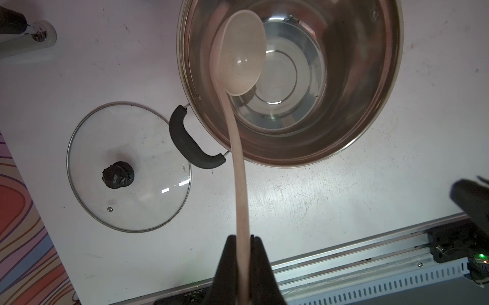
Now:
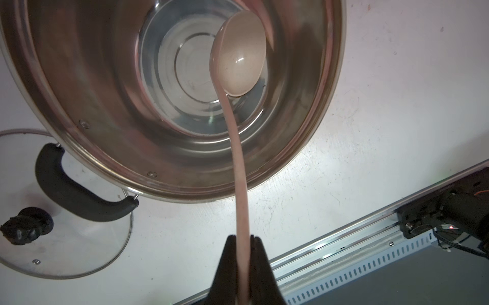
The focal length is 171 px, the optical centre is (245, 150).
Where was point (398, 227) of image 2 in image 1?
[428, 249]
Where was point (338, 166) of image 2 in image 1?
[372, 176]
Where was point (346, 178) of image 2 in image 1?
[380, 188]
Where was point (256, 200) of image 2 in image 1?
[295, 194]
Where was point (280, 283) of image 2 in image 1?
[304, 281]
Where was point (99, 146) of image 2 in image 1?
[207, 114]
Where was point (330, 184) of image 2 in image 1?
[364, 192]
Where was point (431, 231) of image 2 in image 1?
[464, 260]
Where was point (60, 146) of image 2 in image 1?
[186, 108]
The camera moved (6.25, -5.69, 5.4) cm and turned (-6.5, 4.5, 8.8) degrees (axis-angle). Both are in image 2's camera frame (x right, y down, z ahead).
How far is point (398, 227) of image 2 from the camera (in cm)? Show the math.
Match in image 1: (428, 249)
Lens distortion: small, but non-square pixels can throw off triangulation
Depth ~ 35.2 cm
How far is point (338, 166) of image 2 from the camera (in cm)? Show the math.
Match in image 1: (372, 176)
Lens distortion: small
Without the rotation = (372, 176) rotated by (6.5, -4.5, -8.8) degrees = (353, 138)
Disparity in y = 138 - 166 = -28 px
Pixels from centre = 138 - 150 = -12 px
Depth = (focal length * move down - pixels from centre * move ahead) / disparity = (171 * (-5.69) - (-12) * 5.4) / (-28) = (-972.99 - (-64.8)) / (-28) = -908.19 / (-28) = 32.4 cm
